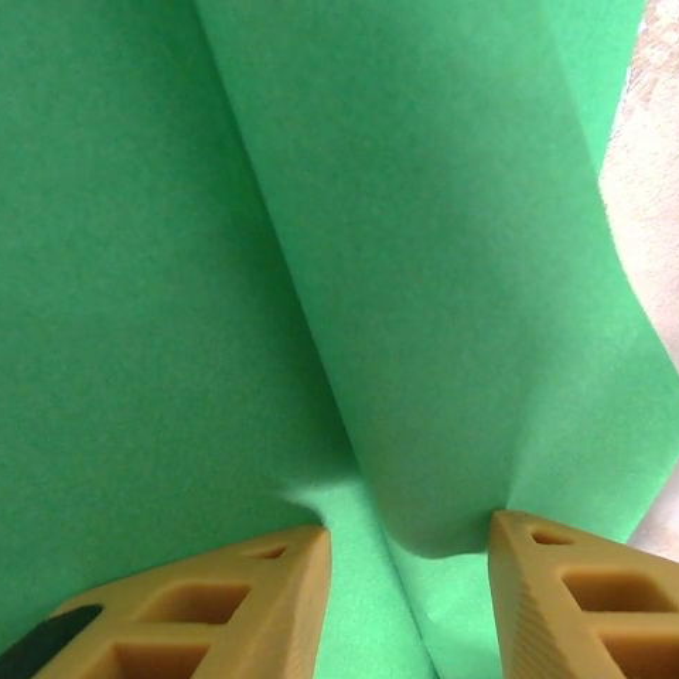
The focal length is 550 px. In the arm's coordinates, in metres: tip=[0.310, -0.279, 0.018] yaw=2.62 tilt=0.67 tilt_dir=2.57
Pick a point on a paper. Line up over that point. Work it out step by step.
Paper: pixel (143, 416)
Where the gripper would land: (399, 536)
Offset right in the image ≈ -0.033 m
Offset up in the image ≈ 0.036 m
Image right, in the arm's axes = (cos(yaw), sin(yaw)) = (cos(2.62), sin(2.62)) = (-0.867, 0.498)
Image up, in the arm's axes = (-sin(yaw), cos(yaw)) = (-0.498, -0.867)
Move = offset right × image right + offset up × image up = -0.033 × (-0.867, 0.498) + 0.036 × (-0.498, -0.867) = (0.011, -0.048) m
New position = tip + move = (0.310, -0.279) + (0.011, -0.048) = (0.321, -0.327) m
Length of the move = √(0.011² + (-0.048)²) = 0.049 m
Lined up before the move (within 0.02 m)? 0.049 ≥ 0.02, so no
